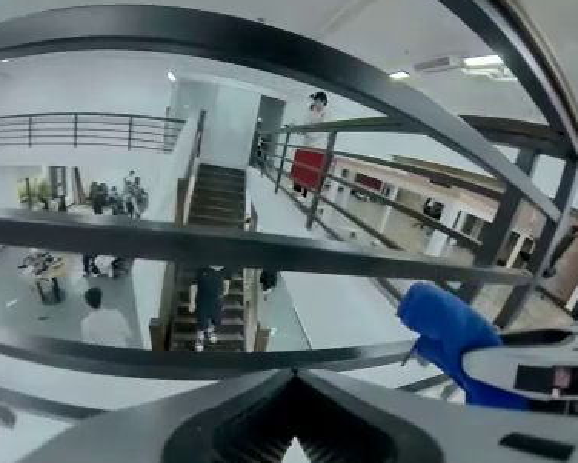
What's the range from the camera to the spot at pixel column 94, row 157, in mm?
approximately 4732 millimeters
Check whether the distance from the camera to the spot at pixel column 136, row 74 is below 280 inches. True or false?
true
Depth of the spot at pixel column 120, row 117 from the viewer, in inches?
approximately 185.2 inches
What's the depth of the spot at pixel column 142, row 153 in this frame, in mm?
approximately 5102 millimeters
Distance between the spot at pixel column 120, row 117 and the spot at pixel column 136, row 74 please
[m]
approximately 1.131 meters
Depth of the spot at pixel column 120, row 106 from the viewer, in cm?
approximately 474.2 centimeters
